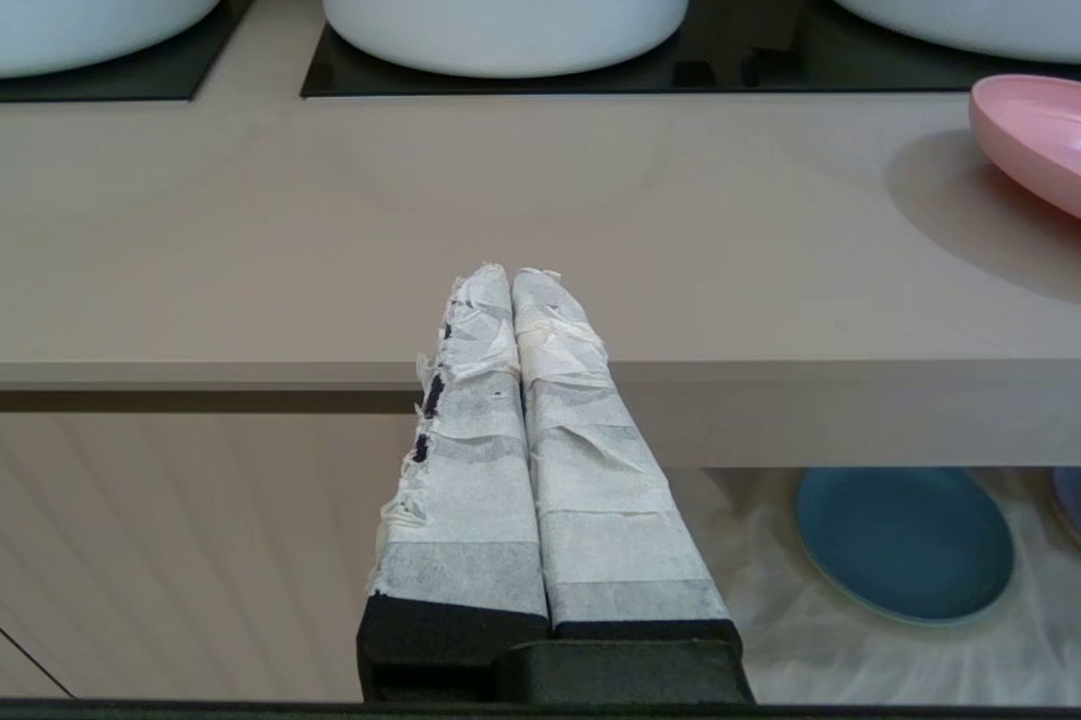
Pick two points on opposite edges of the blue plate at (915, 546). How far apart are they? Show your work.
True span ≈ 18.9 cm
Opposite edges: (803, 546), (1014, 546)
Span in pixels = 1014 − 803 = 211 px
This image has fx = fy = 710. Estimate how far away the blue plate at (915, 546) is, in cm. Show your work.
Depth = focal length × true span ÷ span in pixels = 710 × 18.9 ÷ 211 = 63.6 cm
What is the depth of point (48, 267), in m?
0.356
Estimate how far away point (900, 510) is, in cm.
67.9
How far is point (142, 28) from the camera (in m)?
0.489
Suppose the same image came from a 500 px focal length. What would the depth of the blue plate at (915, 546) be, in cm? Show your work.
Depth = focal length × true span ÷ span in pixels = 500 × 18.9 ÷ 211 = 44.8 cm
